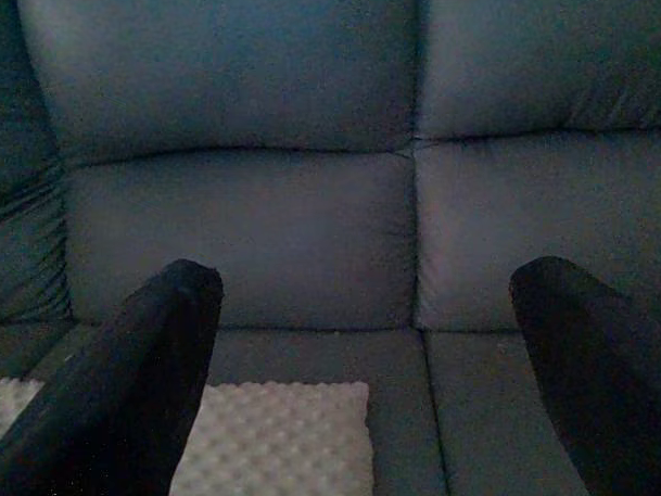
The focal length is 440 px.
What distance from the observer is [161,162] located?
63.2cm

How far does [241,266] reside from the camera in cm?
62.5

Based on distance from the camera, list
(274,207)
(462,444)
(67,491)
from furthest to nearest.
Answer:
(274,207), (462,444), (67,491)

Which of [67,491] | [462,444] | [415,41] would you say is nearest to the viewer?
[67,491]

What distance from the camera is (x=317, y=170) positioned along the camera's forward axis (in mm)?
613

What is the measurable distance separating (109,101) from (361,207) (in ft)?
1.190

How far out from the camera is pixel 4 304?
0.658m

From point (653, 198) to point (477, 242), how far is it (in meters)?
0.228

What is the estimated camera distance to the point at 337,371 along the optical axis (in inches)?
22.42

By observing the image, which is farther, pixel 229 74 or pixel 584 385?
pixel 229 74

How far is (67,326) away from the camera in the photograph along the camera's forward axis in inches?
26.66

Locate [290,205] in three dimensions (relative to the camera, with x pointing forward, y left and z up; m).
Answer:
(0.616, 0.056, 0.058)

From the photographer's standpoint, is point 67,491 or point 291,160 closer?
point 67,491

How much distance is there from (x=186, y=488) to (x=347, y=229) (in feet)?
1.198

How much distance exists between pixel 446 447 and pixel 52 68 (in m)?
0.671

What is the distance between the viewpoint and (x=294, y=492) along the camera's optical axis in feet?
1.214

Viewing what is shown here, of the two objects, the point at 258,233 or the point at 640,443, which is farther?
the point at 258,233

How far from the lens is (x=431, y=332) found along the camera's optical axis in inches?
24.92

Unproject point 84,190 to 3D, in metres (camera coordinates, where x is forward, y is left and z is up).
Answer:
(0.656, 0.365, 0.085)

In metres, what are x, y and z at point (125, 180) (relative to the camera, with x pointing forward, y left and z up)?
(0.641, 0.297, 0.097)

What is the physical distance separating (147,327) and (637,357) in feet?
0.239

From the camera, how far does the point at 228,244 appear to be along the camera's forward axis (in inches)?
24.52

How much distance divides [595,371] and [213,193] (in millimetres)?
598
